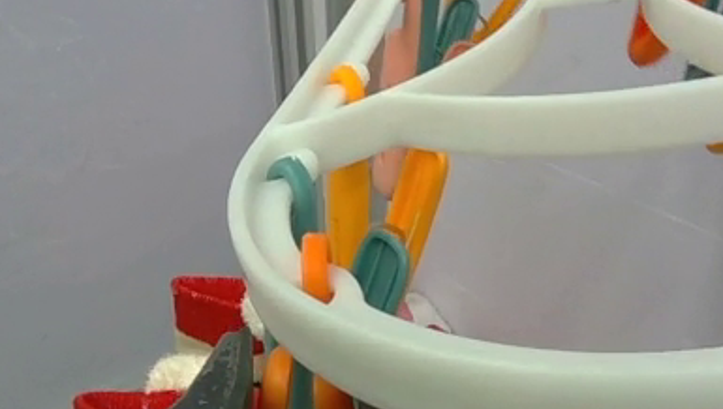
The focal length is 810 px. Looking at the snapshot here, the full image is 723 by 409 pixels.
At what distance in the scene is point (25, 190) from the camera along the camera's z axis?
66.3 cm

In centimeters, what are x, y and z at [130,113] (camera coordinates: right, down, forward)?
(-20.0, -7.8, 69.9)

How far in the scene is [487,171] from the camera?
64.2 centimetres

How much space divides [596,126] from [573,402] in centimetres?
6.5

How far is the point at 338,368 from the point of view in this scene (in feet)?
0.340

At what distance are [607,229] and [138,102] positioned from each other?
40.0 cm

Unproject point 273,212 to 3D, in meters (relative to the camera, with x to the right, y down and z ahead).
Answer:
(-0.014, 0.001, 0.128)

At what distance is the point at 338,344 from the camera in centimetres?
10.3

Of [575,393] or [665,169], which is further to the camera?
[665,169]

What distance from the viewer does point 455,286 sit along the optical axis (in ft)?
2.361

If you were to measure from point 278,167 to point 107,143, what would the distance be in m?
0.597

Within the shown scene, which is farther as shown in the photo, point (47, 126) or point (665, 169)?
point (47, 126)

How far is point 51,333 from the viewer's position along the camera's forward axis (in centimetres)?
72.7

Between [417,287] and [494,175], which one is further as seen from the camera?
[417,287]

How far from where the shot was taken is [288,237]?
0.410 feet

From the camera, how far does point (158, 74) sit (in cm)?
70.2

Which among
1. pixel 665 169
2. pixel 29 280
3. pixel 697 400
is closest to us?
pixel 697 400

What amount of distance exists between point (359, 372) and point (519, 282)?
56.8 centimetres

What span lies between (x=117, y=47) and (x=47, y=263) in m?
0.198

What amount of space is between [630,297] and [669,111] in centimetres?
45.4

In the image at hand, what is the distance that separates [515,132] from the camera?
145 millimetres

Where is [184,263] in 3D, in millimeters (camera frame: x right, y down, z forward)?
(-176, 59, 796)

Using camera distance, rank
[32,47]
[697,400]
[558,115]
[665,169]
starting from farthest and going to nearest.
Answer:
[32,47] → [665,169] → [558,115] → [697,400]
